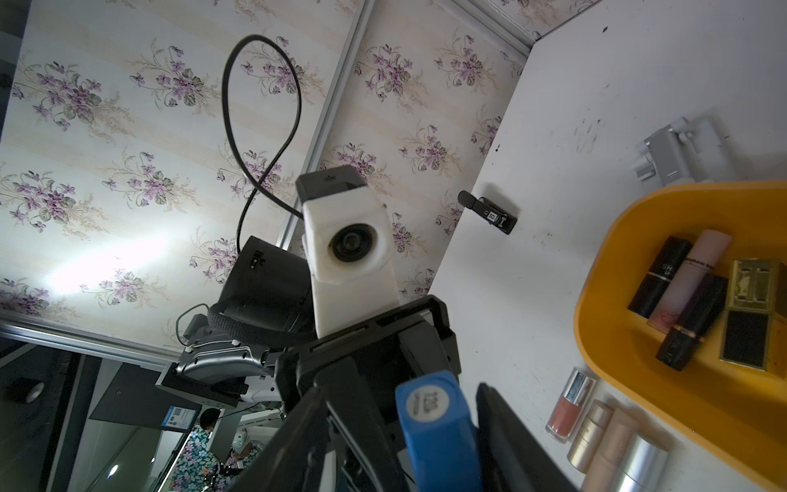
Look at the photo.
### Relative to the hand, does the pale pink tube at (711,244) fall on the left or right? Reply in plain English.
To bring the tool in line with the pale pink tube at (711,244), nudge it right.

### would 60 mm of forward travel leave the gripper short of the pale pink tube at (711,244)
yes

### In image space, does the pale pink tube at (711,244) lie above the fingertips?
Yes.

